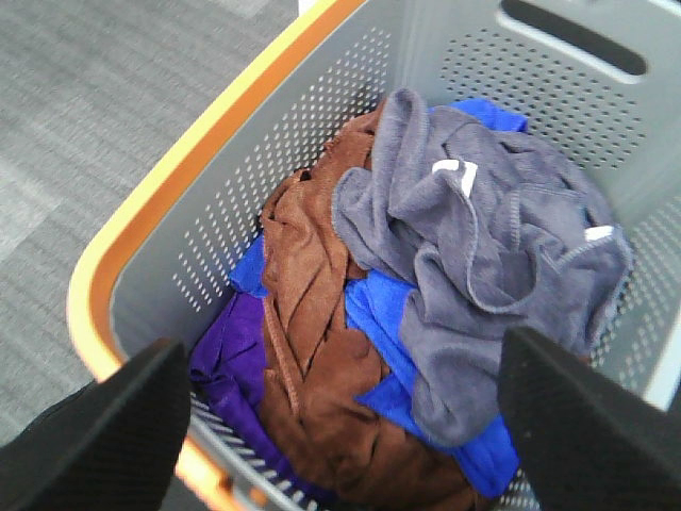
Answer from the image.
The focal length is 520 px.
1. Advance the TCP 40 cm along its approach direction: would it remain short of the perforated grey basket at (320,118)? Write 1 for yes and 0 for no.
0
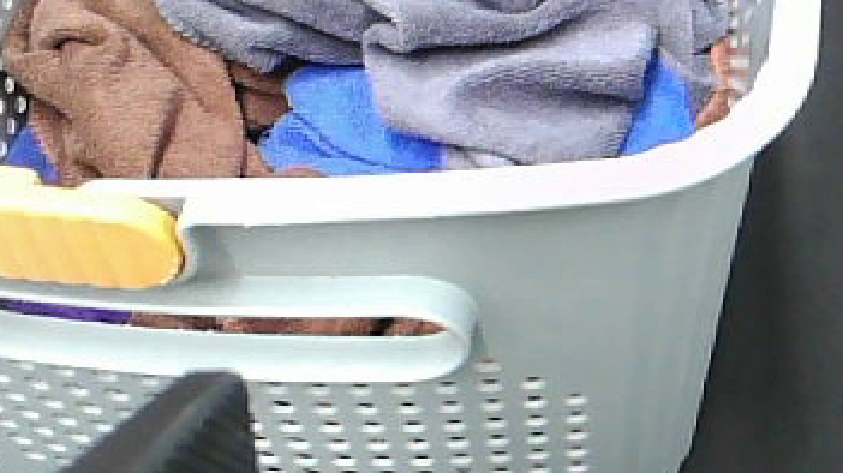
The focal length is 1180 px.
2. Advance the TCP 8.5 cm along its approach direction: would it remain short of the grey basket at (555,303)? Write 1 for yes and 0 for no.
1
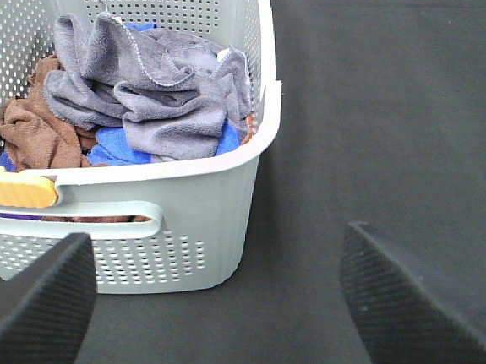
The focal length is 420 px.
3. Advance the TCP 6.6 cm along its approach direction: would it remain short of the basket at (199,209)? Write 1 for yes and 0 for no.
1
